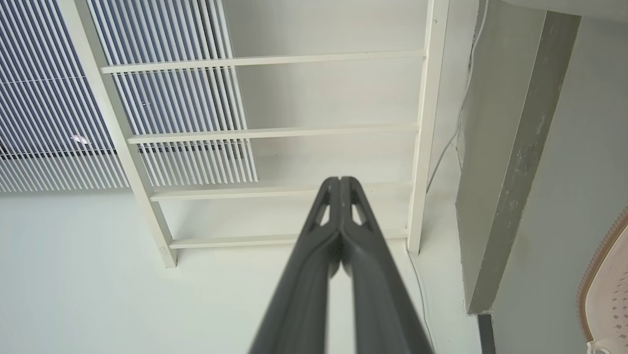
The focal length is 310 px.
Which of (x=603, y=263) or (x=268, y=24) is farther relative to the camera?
(x=268, y=24)

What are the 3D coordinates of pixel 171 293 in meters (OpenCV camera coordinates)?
(-0.494, 0.405, 1.098)

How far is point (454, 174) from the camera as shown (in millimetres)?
1098

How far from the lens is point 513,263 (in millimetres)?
838

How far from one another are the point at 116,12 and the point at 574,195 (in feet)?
3.73

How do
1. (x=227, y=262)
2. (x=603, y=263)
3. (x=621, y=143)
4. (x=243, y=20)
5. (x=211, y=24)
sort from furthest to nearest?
(x=227, y=262), (x=243, y=20), (x=211, y=24), (x=621, y=143), (x=603, y=263)

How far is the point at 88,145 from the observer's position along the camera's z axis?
3.729ft

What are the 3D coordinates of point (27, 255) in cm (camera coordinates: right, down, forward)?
(-109.3, 30.1, 119.1)

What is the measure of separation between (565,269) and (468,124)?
47.3cm

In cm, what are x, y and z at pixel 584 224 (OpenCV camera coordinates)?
(53.9, 9.6, 57.3)

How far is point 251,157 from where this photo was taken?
1.01 metres

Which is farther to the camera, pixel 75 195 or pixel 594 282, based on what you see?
pixel 75 195

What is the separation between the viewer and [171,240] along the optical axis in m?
1.10

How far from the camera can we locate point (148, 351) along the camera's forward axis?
1.05 metres

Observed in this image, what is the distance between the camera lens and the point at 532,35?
0.58 metres

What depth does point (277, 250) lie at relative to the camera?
1.10 m

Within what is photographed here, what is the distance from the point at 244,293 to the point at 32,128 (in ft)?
3.15

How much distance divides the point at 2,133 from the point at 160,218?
70.4 cm

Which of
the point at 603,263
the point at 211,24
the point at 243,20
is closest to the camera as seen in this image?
the point at 603,263

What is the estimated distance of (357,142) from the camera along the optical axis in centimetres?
110.2

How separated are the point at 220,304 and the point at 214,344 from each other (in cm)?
12.4

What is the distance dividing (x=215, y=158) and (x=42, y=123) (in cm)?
65.9

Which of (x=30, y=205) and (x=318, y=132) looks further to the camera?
(x=30, y=205)
